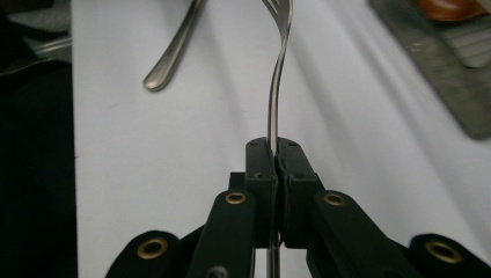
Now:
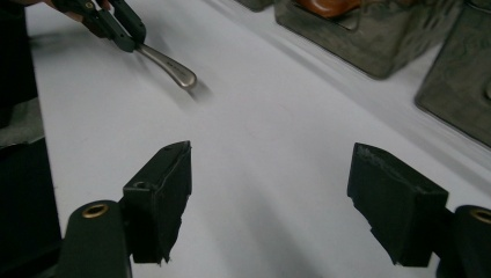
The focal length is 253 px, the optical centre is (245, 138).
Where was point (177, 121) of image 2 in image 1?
[213, 112]
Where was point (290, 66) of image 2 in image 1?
[364, 80]
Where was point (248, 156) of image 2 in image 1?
hidden
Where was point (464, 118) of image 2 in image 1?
out of view
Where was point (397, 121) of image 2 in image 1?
[472, 209]
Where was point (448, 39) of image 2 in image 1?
out of view
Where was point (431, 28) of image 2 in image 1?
out of view
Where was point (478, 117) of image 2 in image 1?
out of view
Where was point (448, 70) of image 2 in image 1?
out of view
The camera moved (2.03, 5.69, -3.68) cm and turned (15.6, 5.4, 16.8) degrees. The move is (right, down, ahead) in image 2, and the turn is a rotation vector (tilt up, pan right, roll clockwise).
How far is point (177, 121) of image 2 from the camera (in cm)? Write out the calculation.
Same point in image 1: (213, 112)
Lens distortion: small
Corrected for the turn = (213, 112) rotated by (-15.6, -5.4, -16.8) degrees = (192, 195)
Parallax in y = 195 - 121 = 74 px
Pixels from centre = 195 - 138 = 57 px
Depth = (focal length · move down - pixels from centre · move ahead) / parallax = (253 · 5.69 - 57 · (-3.68)) / 74 = (1439.57 - (-209.76)) / 74 = 1649.33 / 74 = 22.3 cm
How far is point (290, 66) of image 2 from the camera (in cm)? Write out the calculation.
Same point in image 1: (364, 80)
Lens distortion: small
Corrected for the turn = (364, 80) rotated by (-15.6, -5.4, -16.8) degrees = (322, 124)
Parallax in y = 124 - 66 = 58 px
Pixels from centre = 124 - 138 = -14 px
Depth = (focal length · move down - pixels from centre · move ahead) / parallax = (253 · 5.69 - (-14) · (-3.68)) / 58 = (1439.57 - 51.52) / 58 = 1388.05 / 58 = 23.9 cm
